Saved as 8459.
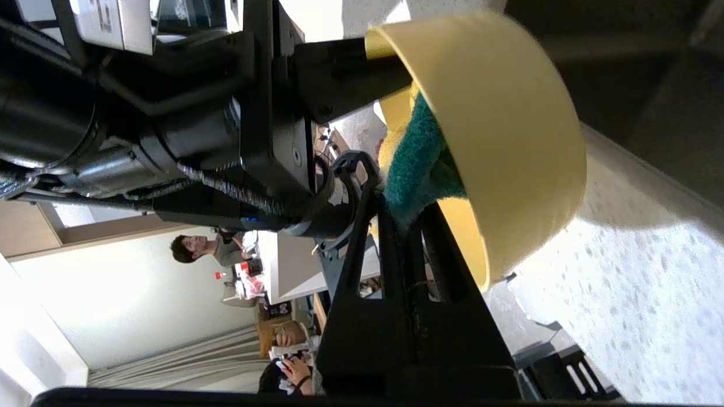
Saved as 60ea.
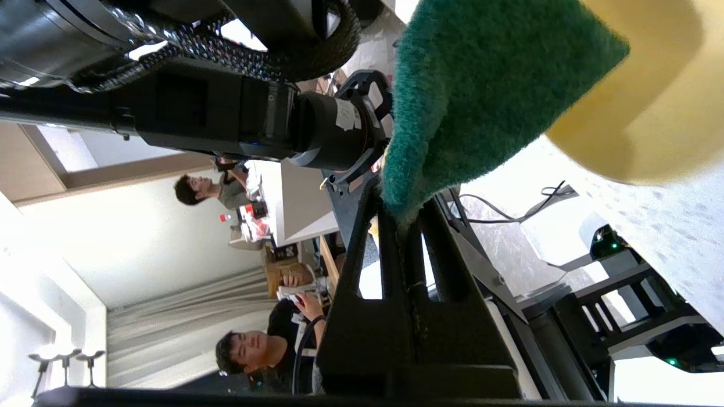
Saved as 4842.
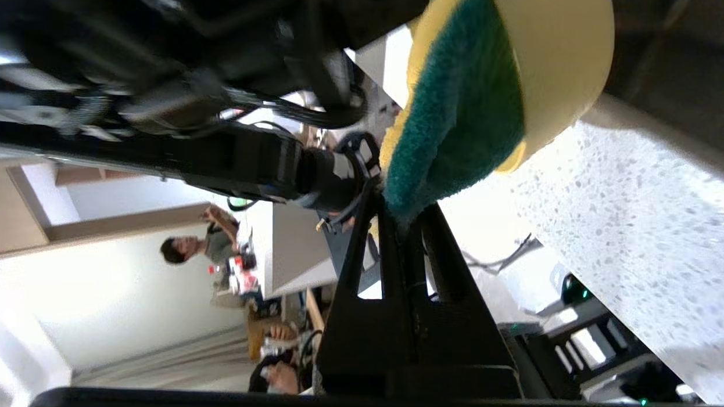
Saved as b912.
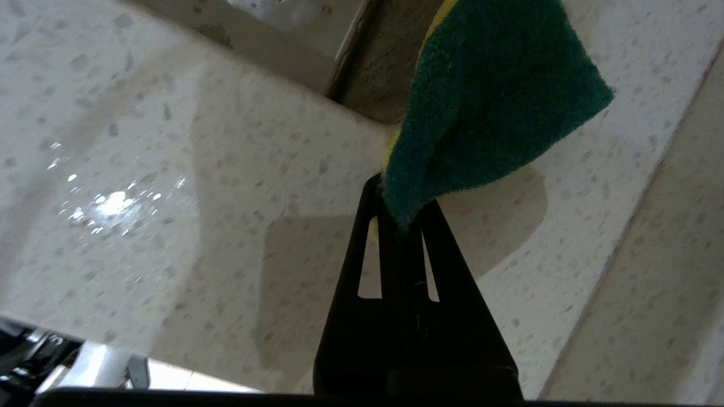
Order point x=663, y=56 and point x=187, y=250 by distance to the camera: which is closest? Point x=187, y=250
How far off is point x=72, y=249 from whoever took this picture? Approximately 10.8 cm
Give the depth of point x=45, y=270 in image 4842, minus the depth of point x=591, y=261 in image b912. 294.5 cm
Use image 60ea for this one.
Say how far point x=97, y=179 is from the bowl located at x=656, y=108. Approximately 379.9 cm
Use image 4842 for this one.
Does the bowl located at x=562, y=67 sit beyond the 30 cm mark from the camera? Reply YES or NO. NO
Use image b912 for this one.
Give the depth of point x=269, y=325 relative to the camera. Approximately 12.3 cm
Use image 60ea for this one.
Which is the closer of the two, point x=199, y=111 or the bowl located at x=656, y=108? The bowl located at x=656, y=108
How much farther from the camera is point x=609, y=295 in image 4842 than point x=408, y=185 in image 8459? 12.4 cm
